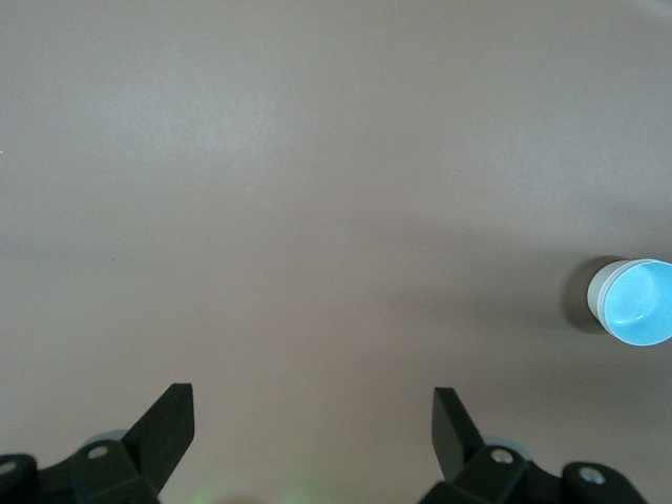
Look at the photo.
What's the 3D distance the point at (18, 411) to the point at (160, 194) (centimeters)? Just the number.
42.2
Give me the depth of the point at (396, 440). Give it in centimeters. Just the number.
64.6
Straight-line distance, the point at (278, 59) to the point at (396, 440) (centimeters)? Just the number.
59.3
